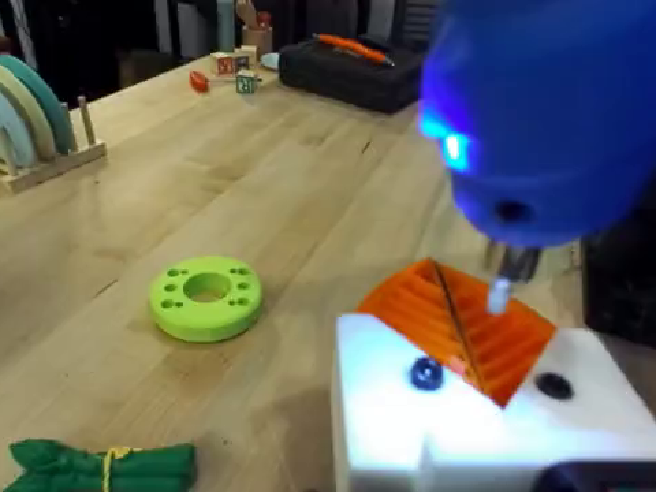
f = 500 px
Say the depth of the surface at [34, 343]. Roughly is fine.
36 cm
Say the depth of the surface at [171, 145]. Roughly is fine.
65 cm
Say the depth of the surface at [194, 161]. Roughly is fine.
62 cm
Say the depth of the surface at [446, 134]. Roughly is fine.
9 cm
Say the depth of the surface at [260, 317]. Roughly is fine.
40 cm
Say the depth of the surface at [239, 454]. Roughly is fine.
30 cm
